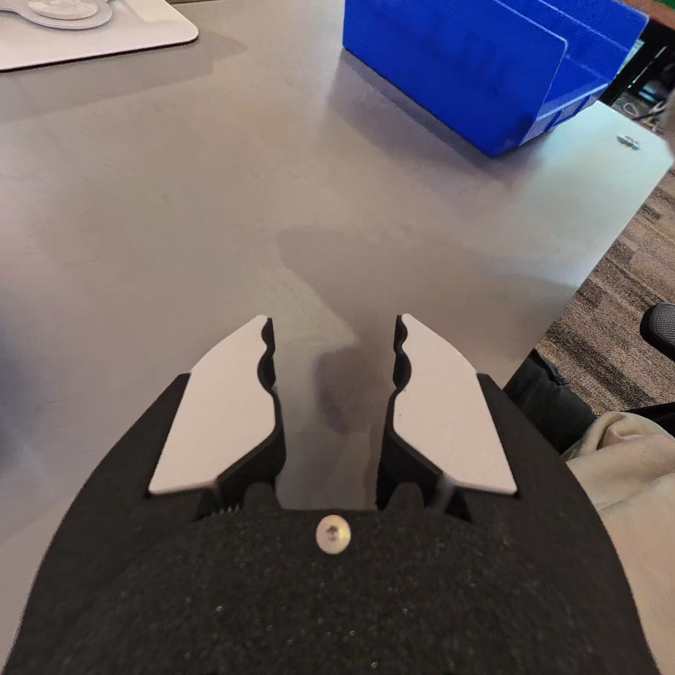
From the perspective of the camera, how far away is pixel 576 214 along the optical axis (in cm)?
30.6

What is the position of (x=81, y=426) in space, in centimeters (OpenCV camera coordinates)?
(-13.4, 4.7, 14.8)

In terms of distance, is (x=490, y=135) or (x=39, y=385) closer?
(x=39, y=385)

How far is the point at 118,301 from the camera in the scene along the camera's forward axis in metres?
0.180

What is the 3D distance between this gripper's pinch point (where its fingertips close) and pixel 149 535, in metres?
0.107

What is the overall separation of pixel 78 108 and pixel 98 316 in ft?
0.721

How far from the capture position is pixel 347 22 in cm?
35.8

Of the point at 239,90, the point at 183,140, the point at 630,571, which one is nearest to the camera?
the point at 630,571

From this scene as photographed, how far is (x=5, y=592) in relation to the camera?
11.8 centimetres

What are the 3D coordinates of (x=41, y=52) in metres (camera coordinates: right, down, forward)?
(-0.279, -0.269, 0.267)

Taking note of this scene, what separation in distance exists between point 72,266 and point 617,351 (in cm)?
170.8

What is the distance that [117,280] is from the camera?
0.186m

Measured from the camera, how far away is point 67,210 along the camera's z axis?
0.666 ft

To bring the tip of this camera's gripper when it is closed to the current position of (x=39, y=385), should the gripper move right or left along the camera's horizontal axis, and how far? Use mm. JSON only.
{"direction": "left", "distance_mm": 159}

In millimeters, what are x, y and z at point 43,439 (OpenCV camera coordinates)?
(-148, 51, 143)

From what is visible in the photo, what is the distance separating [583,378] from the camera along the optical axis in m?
1.115

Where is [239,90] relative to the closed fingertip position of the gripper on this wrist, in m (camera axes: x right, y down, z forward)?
(-0.104, -0.254, 0.159)

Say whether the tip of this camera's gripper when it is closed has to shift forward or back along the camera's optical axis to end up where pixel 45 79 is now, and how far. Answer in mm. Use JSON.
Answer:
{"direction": "forward", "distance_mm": 115}

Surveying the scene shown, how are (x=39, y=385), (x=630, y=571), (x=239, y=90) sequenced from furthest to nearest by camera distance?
(x=239, y=90) > (x=630, y=571) > (x=39, y=385)

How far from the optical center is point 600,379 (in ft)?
3.707

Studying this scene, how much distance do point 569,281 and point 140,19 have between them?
538 millimetres

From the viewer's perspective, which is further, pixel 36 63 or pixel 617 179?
pixel 617 179

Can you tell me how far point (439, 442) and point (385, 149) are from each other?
32.5 cm

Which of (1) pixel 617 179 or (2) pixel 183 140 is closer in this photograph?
(2) pixel 183 140

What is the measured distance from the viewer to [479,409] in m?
0.078

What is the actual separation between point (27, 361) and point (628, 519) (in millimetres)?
404

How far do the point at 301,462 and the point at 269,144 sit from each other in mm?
284
